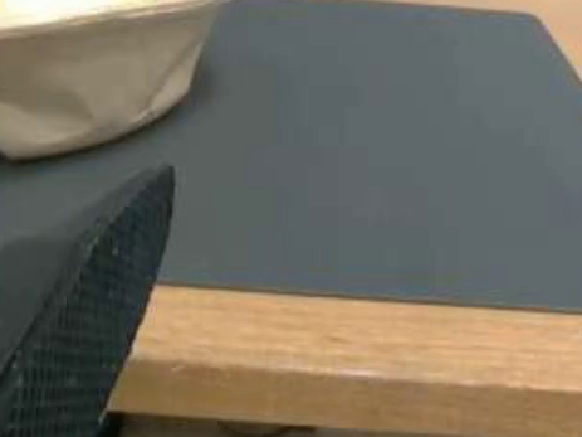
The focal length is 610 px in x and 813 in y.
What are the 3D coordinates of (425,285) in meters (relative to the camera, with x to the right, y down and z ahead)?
(0.056, 0.021, 0.250)

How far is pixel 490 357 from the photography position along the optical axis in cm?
21.9

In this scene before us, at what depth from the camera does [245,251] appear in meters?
0.27

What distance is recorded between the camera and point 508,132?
1.163ft

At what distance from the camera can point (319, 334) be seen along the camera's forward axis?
0.23m

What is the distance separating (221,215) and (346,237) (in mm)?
59

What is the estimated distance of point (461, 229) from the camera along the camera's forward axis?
0.28 metres

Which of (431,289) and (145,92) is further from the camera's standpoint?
(145,92)

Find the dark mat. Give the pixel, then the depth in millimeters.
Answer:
(420,131), 356 millimeters

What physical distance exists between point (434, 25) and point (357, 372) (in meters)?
0.35

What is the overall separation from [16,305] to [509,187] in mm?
269

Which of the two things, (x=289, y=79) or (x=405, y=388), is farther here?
(x=289, y=79)

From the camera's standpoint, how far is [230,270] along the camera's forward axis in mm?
261

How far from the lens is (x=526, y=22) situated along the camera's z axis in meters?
0.53

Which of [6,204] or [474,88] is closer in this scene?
[6,204]

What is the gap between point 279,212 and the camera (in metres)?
0.29

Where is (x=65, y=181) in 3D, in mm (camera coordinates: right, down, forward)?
(-110, -14, 318)

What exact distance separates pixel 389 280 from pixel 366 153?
9.6cm
